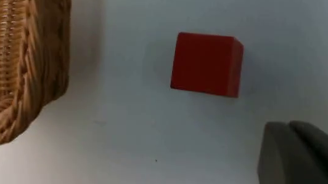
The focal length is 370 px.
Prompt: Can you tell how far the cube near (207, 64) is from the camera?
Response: 0.322 meters

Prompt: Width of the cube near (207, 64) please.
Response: 0.063 meters

